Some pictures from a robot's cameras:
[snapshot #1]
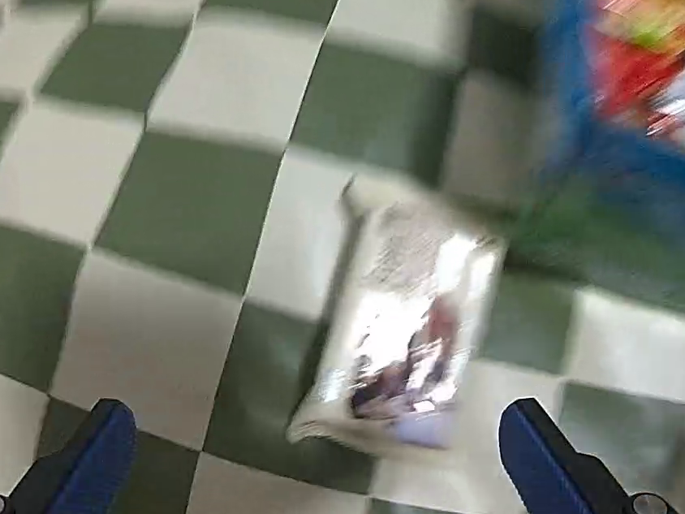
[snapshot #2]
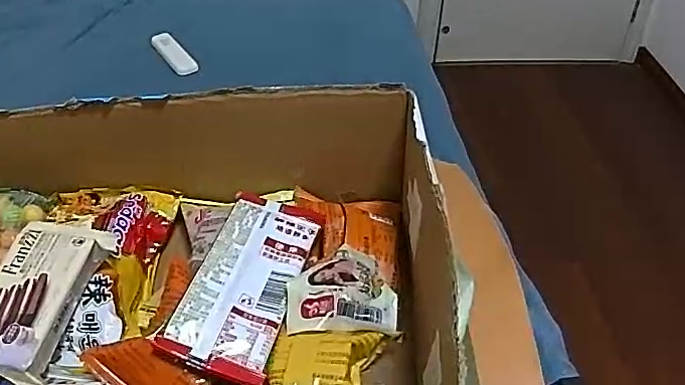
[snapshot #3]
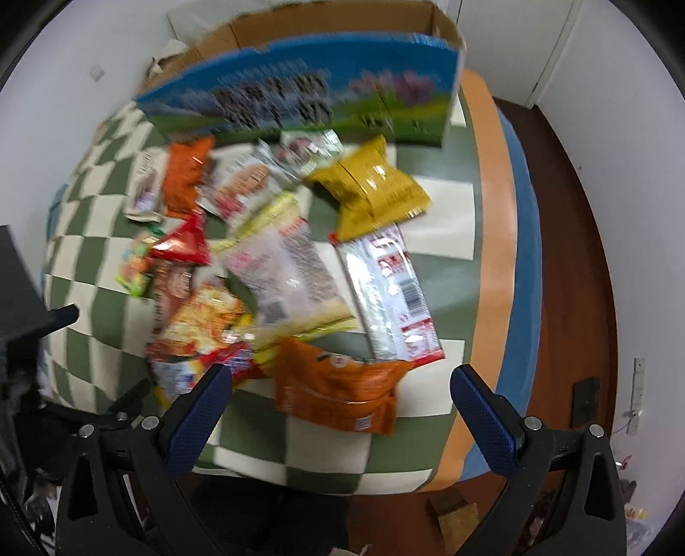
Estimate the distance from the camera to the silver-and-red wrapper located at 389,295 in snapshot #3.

0.218 m

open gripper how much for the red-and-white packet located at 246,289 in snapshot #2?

0.053 m

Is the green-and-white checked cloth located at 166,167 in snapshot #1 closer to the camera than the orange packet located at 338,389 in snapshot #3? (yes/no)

No

